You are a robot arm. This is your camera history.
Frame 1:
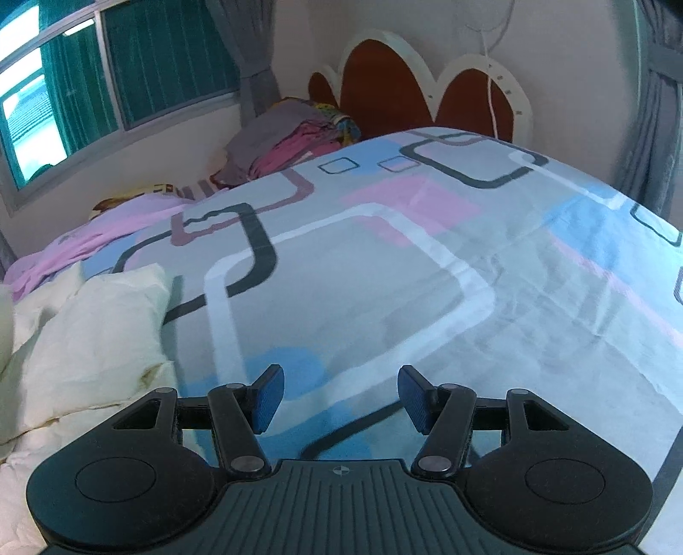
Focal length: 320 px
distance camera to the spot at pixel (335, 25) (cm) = 126
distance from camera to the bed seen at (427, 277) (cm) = 30
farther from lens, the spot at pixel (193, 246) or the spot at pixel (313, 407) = spot at pixel (193, 246)
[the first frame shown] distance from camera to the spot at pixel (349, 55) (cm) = 120
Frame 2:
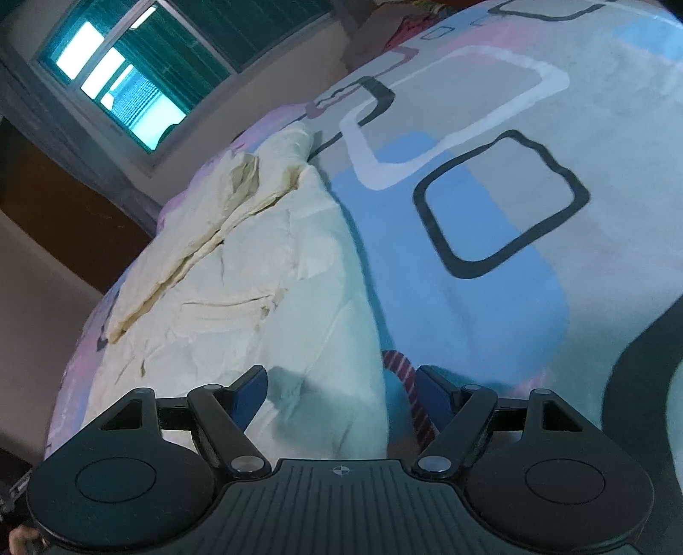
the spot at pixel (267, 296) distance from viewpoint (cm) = 24
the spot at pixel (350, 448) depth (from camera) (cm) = 12
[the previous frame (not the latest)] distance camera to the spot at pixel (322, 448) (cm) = 19
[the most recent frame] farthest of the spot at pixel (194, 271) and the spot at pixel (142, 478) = spot at pixel (194, 271)
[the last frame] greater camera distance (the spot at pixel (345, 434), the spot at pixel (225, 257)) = spot at pixel (225, 257)
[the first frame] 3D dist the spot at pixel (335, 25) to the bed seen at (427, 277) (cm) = 174
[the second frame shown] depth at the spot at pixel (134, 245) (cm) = 204
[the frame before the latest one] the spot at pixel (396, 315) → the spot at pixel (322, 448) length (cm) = 13
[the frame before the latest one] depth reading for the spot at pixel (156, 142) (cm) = 145
